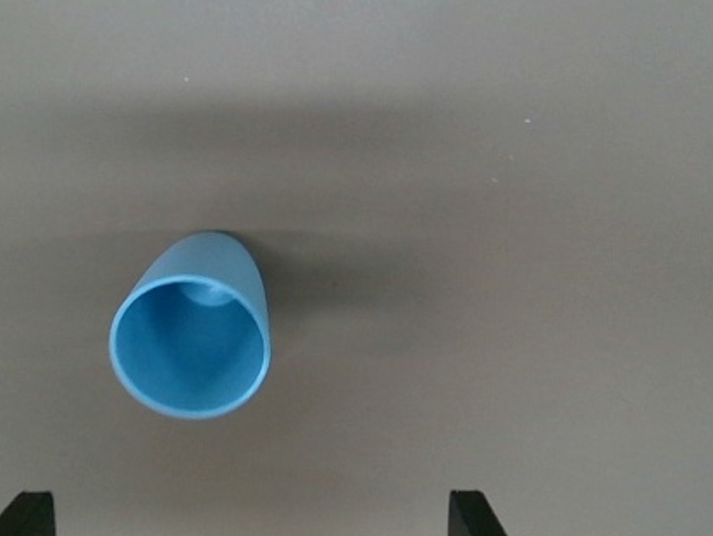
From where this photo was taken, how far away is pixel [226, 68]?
I'd estimate 36.2 centimeters.

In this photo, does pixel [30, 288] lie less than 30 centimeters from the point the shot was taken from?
no

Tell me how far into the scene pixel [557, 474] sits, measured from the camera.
Its depth is about 48.7 centimeters.

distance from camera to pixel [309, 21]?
35.6 centimeters, roughly.

